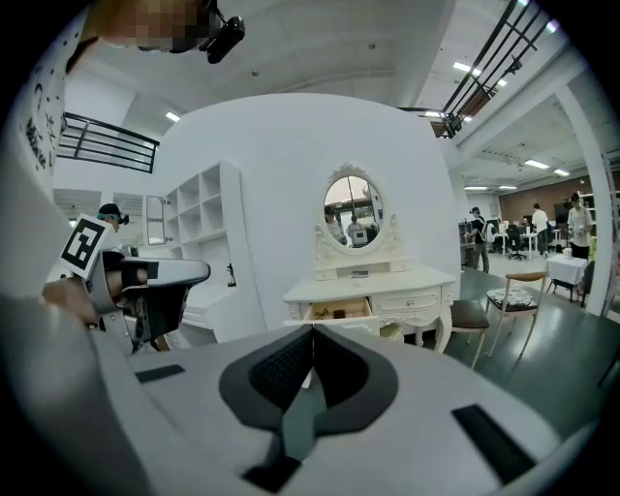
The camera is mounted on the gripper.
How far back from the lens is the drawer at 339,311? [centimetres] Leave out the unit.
77.5

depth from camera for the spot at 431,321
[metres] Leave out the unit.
0.610

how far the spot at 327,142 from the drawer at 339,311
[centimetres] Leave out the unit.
126.0

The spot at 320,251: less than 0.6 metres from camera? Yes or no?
No

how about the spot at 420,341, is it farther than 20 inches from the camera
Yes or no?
Yes

